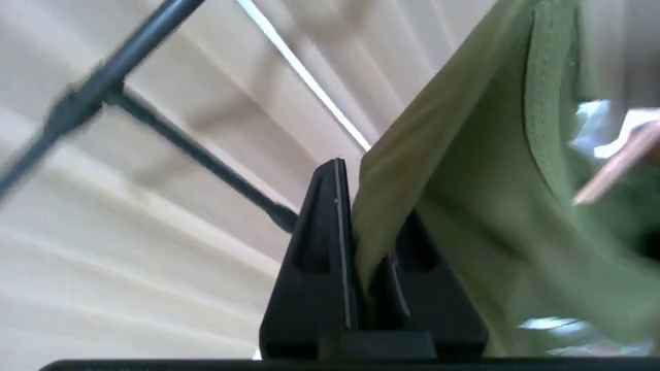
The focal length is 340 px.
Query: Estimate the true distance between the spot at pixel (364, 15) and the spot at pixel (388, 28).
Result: 2.1 inches
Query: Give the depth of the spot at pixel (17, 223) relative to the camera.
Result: 24.0 inches
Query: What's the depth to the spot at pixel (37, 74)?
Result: 18.9 inches
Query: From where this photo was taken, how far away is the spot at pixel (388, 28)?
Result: 23.8 inches
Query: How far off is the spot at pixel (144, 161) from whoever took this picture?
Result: 23.9 inches
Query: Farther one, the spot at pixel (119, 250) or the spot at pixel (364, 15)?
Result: The spot at pixel (119, 250)
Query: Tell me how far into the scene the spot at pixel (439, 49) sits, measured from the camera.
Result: 26.6 inches
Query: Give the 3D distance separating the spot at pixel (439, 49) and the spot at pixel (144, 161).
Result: 23.9 inches
